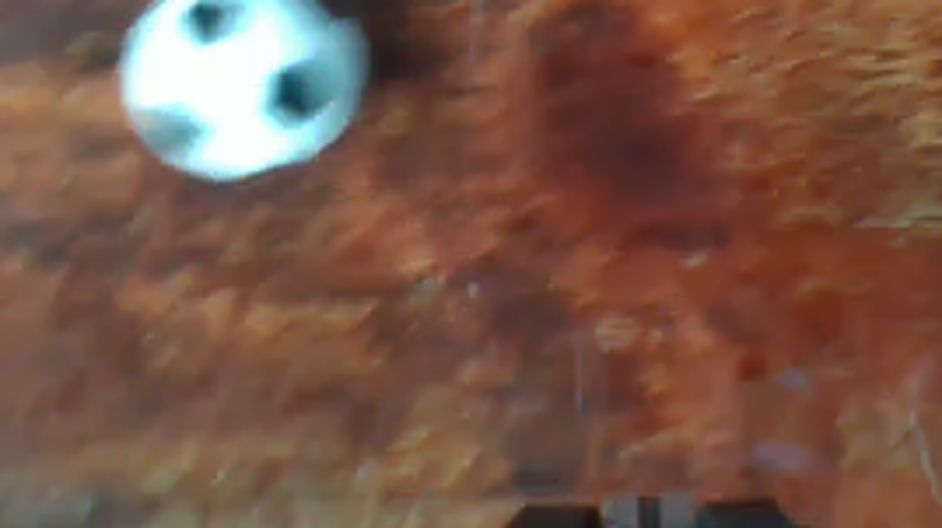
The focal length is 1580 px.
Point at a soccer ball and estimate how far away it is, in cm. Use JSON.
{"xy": [239, 61], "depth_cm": 25.1}
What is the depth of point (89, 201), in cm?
28.9
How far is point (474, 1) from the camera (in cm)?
28.7
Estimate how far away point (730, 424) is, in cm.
29.9
